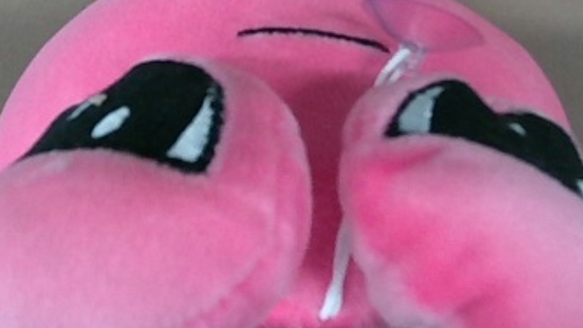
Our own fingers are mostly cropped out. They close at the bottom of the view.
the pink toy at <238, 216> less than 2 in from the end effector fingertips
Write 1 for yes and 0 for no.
0
